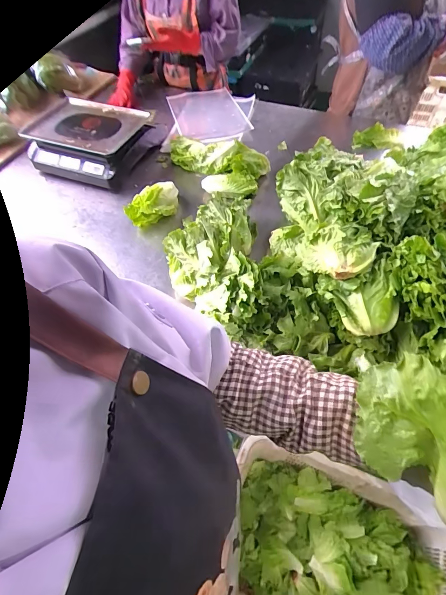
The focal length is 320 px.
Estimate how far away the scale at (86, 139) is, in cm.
93.9
